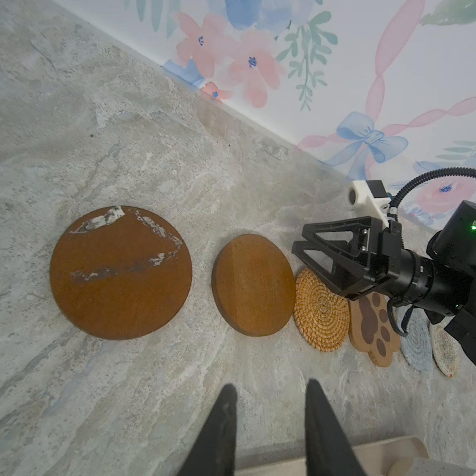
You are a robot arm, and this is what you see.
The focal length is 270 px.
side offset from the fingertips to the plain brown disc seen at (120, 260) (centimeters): left: 12.2
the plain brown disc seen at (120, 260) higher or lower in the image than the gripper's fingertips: higher
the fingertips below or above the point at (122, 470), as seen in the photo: above
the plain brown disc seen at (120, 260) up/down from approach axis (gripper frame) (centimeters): down: 2.5
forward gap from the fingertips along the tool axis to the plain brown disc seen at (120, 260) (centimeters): 13.8
